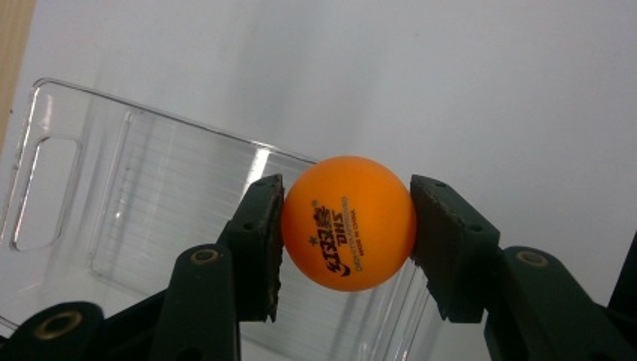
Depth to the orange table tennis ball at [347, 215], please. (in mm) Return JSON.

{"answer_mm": 75}

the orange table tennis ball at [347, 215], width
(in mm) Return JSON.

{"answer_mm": 33}

